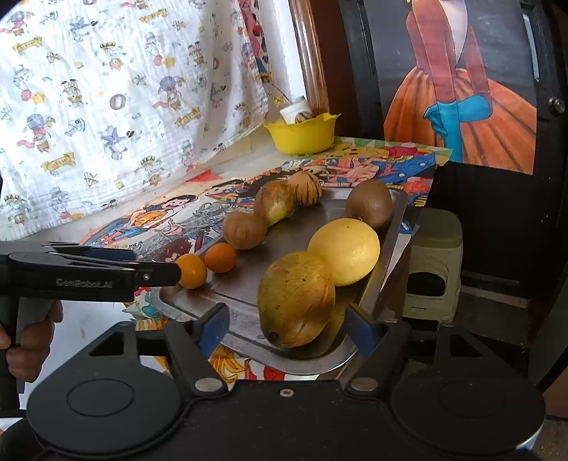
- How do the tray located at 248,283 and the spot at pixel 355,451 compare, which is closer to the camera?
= spot at pixel 355,451
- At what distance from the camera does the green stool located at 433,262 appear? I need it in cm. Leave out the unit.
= 74.3
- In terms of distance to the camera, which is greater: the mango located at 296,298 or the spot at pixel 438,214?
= spot at pixel 438,214
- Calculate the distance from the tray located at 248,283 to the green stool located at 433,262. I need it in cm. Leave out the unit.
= 70.1
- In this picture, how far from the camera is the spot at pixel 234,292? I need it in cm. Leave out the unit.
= 23.8
